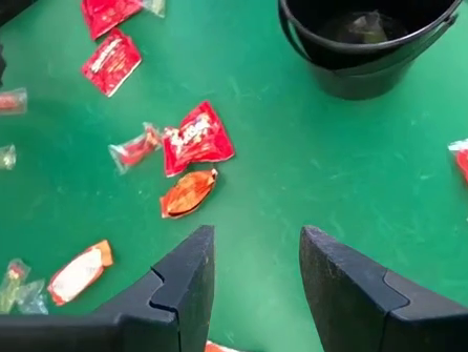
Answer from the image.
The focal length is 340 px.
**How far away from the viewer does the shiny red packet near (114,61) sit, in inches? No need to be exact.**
~18 inches.

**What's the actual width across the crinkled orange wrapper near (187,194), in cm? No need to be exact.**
~3 centimeters.

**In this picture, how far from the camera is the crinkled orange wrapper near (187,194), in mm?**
~374 millimeters.

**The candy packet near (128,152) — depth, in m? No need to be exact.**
~0.41 meters.

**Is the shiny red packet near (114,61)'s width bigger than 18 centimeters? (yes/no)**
No.

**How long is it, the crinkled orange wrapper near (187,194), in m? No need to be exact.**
~0.08 meters.

